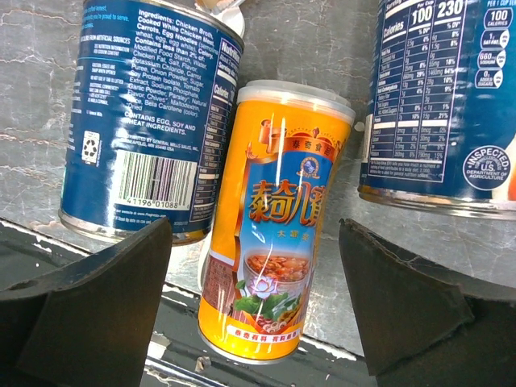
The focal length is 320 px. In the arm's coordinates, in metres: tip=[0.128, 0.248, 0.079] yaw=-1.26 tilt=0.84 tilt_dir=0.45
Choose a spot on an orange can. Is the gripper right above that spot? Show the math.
Orange can: pixel (274, 217)
Spot straight below the gripper: (256, 227)
Error right in the picture ≈ 0.009 m
Error up in the picture ≈ 0.005 m
Picture right, in the arm's axes = (cos(yaw), sin(yaw)) = (cos(-1.26), sin(-1.26)) = (0.306, -0.952)
Picture up, in the arm's axes = (-sin(yaw), cos(yaw)) = (0.952, 0.306)
Move = error right * picture right + error up * picture up = 0.009 * (0.306, -0.952) + 0.005 * (0.952, 0.306) = (0.008, -0.007) m
New position = tip + move = (0.128, 0.248) + (0.008, -0.007) = (0.136, 0.241) m
Length of the move = sqrt(0.008^2 + (-0.007)^2) = 0.011 m
Lined up (within 0.02 m)? 0.011 < 0.02, so yes
